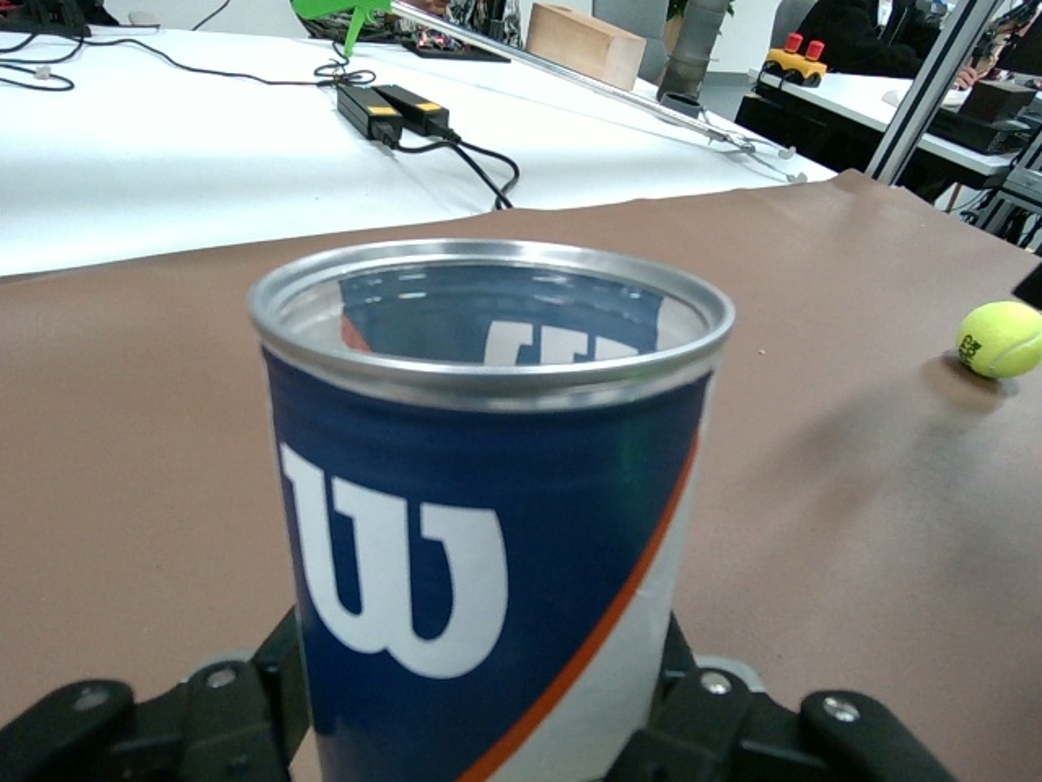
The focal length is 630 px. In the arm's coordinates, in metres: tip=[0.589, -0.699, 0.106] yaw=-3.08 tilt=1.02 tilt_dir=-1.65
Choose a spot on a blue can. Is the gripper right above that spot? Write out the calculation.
Blue can: at (489, 523)
Spot straight below the gripper: below the image
Error right in the image ≈ -0.012 m
Error up in the image ≈ -0.035 m (as if seen from straight overhead; perspective puts the point's pixel above the landing spot)
Image right, in the arm's axes = (cos(yaw), sin(yaw)) = (cos(-3.08), sin(-3.08)) = (-0.998, -0.062)
Image up, in the arm's axes = (-sin(yaw), cos(yaw)) = (0.062, -0.998)
Move = error right · image right + error up · image up = -0.012 · (-0.998, -0.062) + (-0.035) · (0.062, -0.998) = (0.010, 0.036) m
New position = tip + move = (0.589, -0.699) + (0.010, 0.036) = (0.599, -0.663) m
Distance to move = √(0.010² + 0.036²) = 0.037 m
Lined up (within 0.02 m)? 0.037 ≥ 0.02, so no
